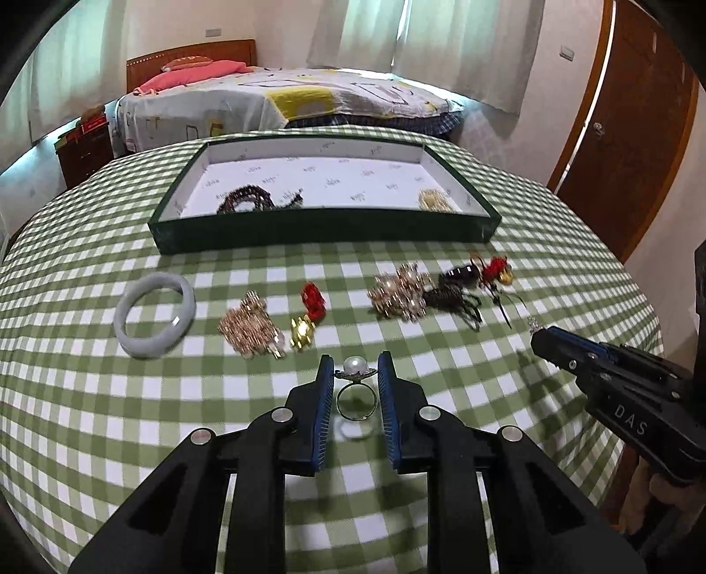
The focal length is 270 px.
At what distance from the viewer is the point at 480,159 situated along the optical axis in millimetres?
1505

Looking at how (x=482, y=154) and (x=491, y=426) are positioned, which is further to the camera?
(x=482, y=154)

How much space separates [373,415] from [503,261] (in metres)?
0.192

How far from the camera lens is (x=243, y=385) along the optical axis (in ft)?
0.449

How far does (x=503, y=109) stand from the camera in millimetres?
1145

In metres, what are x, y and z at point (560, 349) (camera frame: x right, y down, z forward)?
(0.121, 0.032, 0.125)

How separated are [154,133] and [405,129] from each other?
1.181 meters

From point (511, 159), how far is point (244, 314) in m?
1.852

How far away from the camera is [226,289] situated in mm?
179

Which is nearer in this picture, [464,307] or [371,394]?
[371,394]

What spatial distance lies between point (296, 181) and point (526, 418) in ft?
1.058

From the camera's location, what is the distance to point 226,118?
21.95 inches

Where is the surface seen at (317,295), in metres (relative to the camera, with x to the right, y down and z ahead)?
(-0.025, 0.000, 0.172)

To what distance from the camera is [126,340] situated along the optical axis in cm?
13.0

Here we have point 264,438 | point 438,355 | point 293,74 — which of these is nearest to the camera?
point 264,438

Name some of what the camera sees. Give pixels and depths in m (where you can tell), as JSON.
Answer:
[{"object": "bed", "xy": [283, 102], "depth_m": 0.504}, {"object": "round table", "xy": [133, 442]}, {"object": "pearl ring", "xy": [355, 375]}, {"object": "jade bangle", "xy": [152, 320]}, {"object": "green tray", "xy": [327, 230], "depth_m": 0.215}, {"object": "wooden door", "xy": [627, 124]}]

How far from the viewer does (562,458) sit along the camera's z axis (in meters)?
0.121

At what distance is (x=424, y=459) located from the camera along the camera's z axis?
6.5 centimetres
